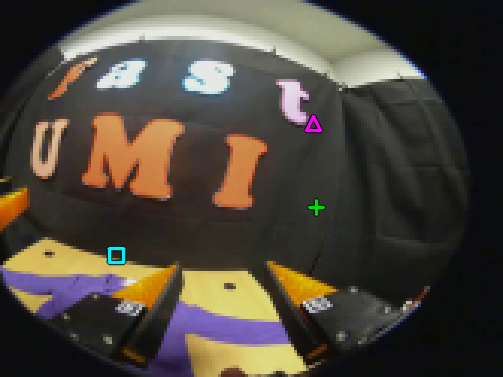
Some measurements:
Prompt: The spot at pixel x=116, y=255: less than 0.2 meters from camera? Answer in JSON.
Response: {"result": false}

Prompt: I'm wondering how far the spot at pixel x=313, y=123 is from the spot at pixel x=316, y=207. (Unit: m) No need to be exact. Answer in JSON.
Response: {"result_m": 0.44}

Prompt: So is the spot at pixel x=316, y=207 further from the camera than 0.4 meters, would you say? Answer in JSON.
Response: {"result": true}

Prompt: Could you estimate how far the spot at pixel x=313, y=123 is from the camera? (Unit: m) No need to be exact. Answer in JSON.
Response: {"result_m": 0.68}

